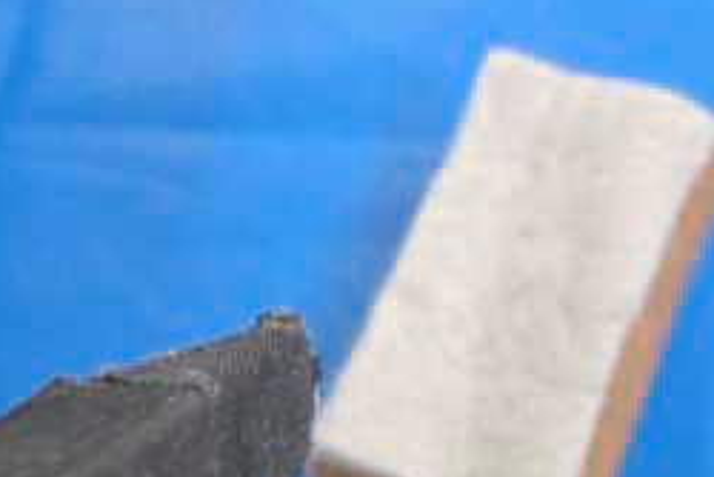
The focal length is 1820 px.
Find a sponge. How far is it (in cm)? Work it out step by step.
Pixel: (524, 307)
Edges: (393, 263), (662, 361)
Apparent span = sqrt((662 - 393)**2 + (361 - 263)**2) = 286 px
Real span ~ 6.0 cm
Depth = focal length * real span / apparent span = 1820 * 6.0 / 286 = 38.2 cm
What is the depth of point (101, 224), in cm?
41.2
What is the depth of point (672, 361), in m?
0.389
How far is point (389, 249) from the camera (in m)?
0.406
